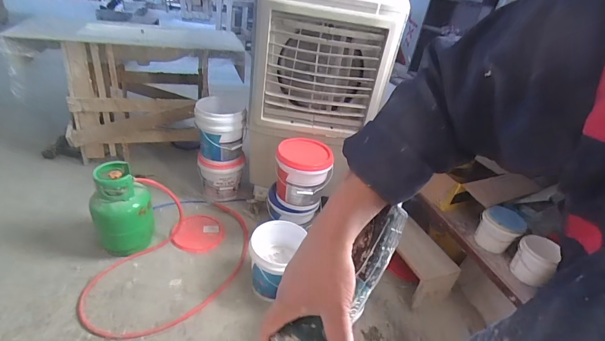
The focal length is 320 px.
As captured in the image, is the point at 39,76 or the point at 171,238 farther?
the point at 39,76

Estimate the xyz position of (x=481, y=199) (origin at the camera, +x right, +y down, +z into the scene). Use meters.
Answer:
(0.885, 0.143, 1.600)

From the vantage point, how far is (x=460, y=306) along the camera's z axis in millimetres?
1562

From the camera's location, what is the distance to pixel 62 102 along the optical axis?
1.983m

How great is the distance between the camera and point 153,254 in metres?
1.514

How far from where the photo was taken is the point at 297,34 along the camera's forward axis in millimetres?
1468

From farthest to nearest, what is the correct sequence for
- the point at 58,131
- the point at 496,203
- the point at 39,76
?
1. the point at 58,131
2. the point at 39,76
3. the point at 496,203

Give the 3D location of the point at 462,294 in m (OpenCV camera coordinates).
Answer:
(0.778, 0.603, 1.574)

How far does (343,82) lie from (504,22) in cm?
133.6

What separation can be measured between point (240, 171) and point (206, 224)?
0.352m

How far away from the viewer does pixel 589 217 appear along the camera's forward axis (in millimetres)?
252

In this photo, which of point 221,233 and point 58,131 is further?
point 58,131

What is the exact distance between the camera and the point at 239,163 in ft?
6.078

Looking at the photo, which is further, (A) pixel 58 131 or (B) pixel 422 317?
(A) pixel 58 131

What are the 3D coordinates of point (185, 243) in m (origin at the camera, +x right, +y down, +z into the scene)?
(-0.578, 0.362, 1.604)

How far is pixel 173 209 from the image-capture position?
1810 mm

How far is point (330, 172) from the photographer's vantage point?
1535 mm

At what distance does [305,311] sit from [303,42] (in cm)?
137.2

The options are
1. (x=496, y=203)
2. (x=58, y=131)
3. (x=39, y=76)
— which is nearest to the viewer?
(x=496, y=203)

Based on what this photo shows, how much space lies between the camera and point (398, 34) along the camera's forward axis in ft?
4.853

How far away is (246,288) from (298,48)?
114.3 cm

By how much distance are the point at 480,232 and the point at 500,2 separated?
1.507m

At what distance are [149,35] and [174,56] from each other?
0.278 metres
